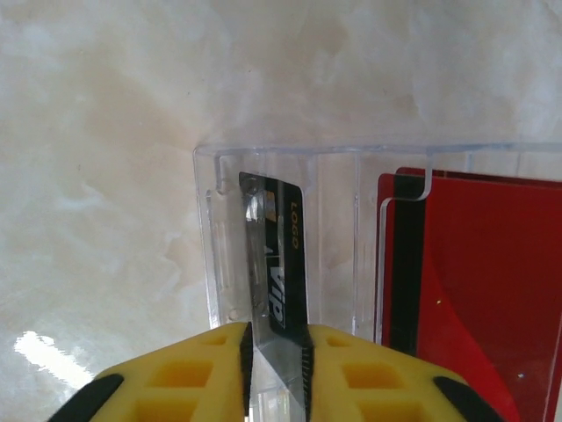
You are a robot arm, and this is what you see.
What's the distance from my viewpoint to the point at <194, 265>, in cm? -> Looks like 15.5 centimetres.
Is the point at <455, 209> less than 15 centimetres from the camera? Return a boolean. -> true
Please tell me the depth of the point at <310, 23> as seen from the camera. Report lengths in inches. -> 5.7 inches or so.
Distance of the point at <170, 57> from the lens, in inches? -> 5.3 inches, roughly.
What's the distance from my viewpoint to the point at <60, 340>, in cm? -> Close to 14.6 centimetres.
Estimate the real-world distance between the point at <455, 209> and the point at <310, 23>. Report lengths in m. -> Best guess: 0.098 metres.
